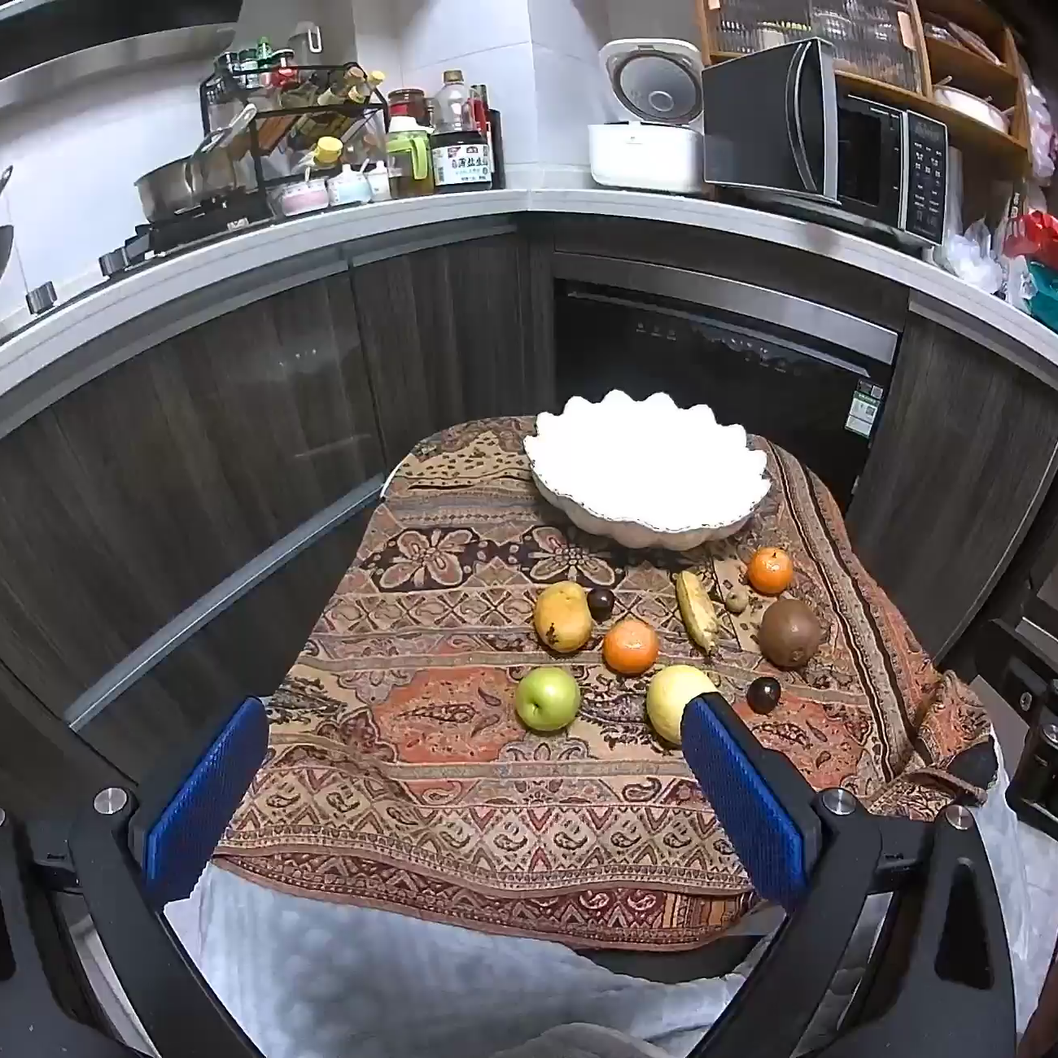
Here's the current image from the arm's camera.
<question>If a pointer landed on the brown kiwi when it was meant for the green apple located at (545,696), which direction would correct it, right or left?</question>
<answer>left</answer>
<question>After turning this image a quarter turn counterclockwise, is the green apple below or above the brown kiwi?</question>
<answer>below</answer>
